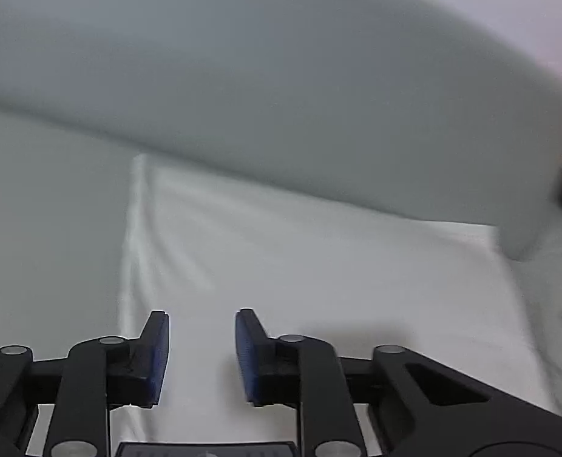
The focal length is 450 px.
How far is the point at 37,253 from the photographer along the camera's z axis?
0.314 m

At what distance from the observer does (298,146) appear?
1.585 ft

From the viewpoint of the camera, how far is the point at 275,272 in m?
0.389

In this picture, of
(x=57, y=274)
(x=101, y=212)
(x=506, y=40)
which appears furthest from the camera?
(x=506, y=40)

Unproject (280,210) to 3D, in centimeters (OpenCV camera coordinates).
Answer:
(-0.1, -1.8, 44.9)

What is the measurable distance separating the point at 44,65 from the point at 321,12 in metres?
0.306

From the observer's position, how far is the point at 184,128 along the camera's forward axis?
46.5 cm

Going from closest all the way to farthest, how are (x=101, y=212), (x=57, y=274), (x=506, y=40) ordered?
(x=57, y=274) → (x=101, y=212) → (x=506, y=40)

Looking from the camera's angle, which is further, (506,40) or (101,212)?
(506,40)

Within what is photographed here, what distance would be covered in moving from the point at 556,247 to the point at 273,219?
1.333 ft

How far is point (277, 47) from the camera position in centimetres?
44.5

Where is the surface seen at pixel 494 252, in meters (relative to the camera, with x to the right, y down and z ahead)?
(0.269, 0.032, 0.525)

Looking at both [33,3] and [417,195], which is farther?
[417,195]

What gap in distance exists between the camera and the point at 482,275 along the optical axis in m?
0.490

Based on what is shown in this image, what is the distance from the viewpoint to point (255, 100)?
0.462 metres

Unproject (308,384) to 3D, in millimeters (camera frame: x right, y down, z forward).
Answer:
(6, 31, 86)

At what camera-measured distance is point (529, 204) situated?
0.538 metres

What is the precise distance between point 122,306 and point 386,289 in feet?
0.795

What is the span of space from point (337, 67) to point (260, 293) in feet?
0.826

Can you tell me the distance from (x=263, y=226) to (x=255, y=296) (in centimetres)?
8.4

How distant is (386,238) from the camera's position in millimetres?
477

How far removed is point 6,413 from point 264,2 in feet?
1.484

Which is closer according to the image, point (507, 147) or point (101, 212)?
point (101, 212)
